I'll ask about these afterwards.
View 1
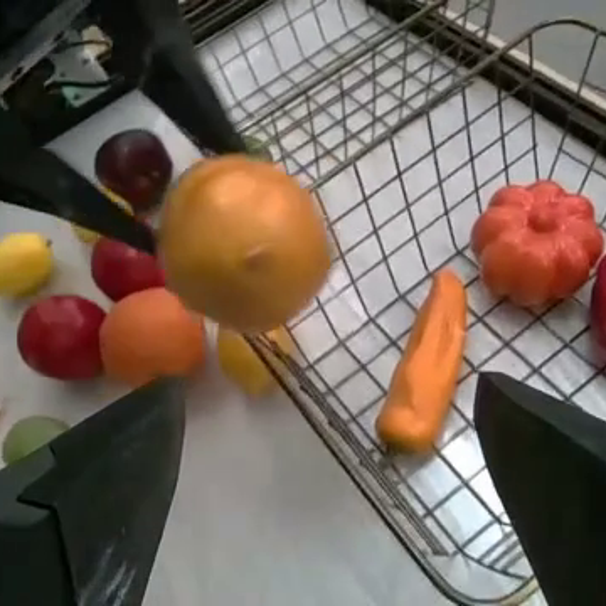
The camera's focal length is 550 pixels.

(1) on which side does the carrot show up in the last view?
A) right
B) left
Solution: A) right
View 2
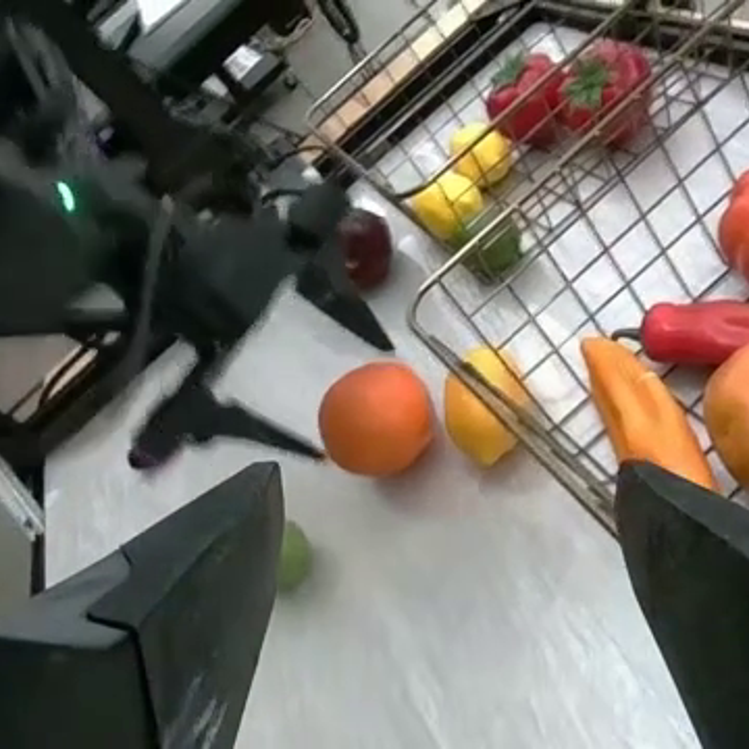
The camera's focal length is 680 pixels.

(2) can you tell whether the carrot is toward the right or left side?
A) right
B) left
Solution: A) right
